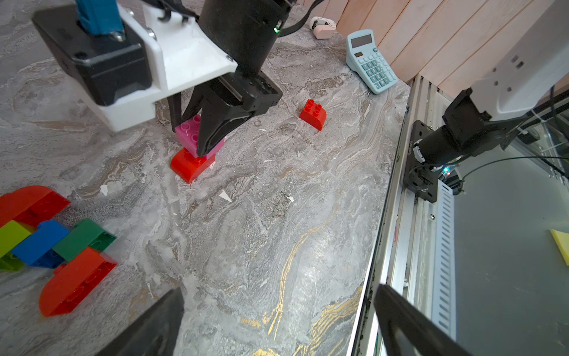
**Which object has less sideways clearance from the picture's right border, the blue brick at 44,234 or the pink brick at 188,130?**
the pink brick

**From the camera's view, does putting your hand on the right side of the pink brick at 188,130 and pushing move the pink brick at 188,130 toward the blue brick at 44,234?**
yes

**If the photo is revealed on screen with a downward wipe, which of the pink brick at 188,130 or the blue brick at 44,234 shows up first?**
the pink brick

